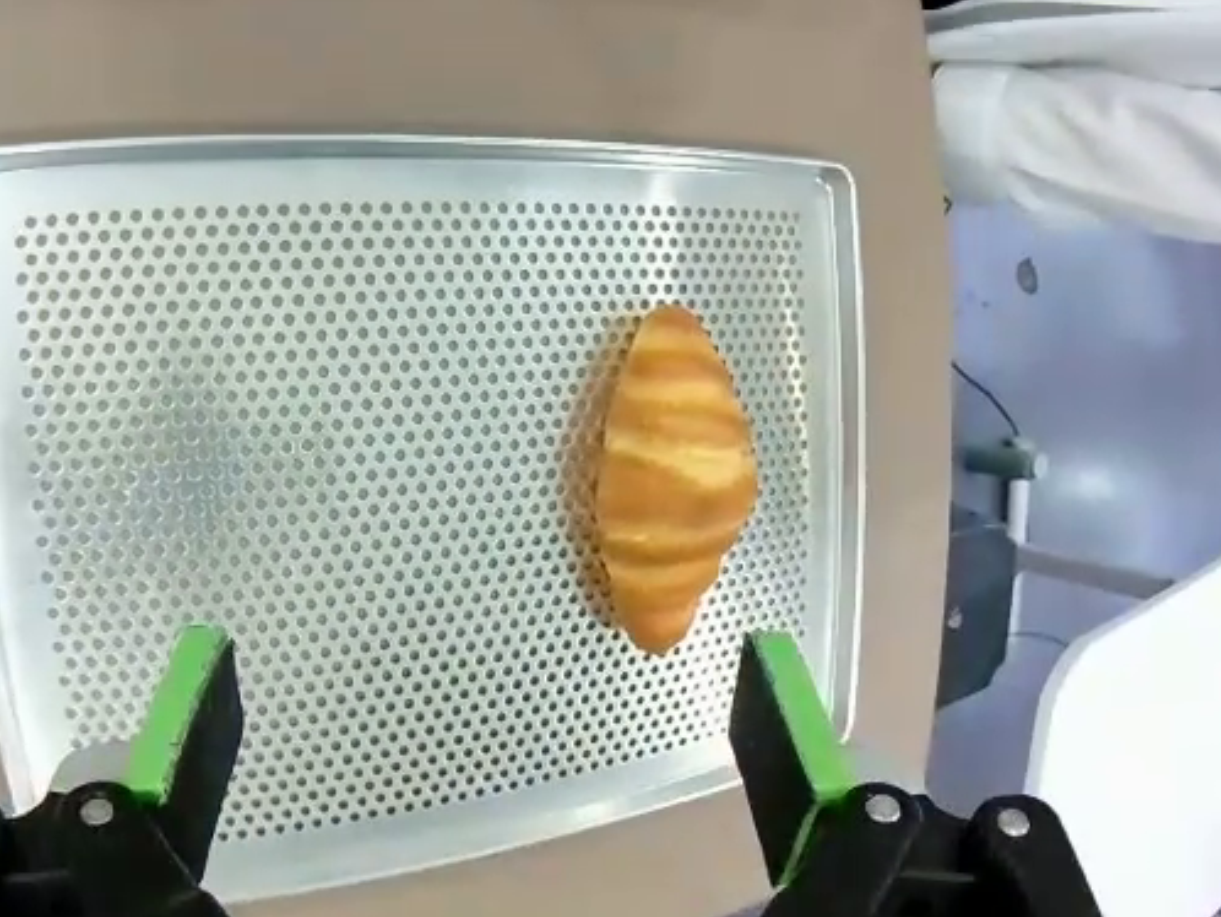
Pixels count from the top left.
Input: Which side of the perforated metal tray at x=273, y=383 do I nudge, right or left, so it ends up closer to the middle of the image?
Output: Left.
Input: Where should a robot be, left or right of the perforated metal tray at x=273, y=383, to pull it away from the side edge of the picture it's nearest?
Output: Right.
